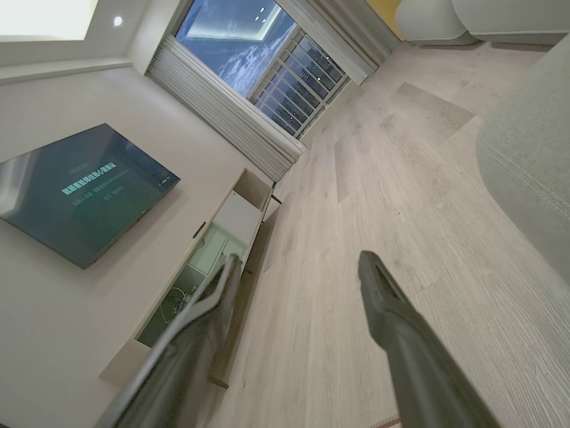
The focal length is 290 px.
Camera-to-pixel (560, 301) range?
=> 0.48 m, roughly.
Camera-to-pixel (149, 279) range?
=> 1.81 m, roughly.
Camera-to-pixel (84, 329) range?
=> 1.40 m, roughly.
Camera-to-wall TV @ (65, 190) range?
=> 1.74 m, roughly.
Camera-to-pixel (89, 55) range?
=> 2.97 m, roughly.
